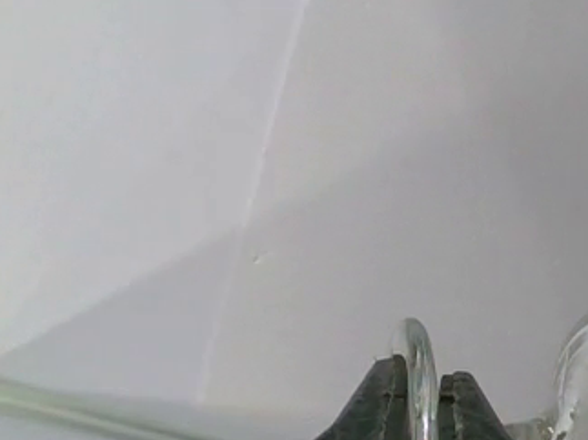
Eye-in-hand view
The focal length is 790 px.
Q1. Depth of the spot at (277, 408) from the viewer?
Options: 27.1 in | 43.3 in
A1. 43.3 in

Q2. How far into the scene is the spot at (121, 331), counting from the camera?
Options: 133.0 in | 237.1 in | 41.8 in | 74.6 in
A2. 41.8 in

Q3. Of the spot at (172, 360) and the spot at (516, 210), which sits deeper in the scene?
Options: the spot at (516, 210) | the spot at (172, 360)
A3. the spot at (172, 360)

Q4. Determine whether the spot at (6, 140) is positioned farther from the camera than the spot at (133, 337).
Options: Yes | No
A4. No

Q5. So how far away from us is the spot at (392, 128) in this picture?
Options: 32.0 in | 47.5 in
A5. 32.0 in

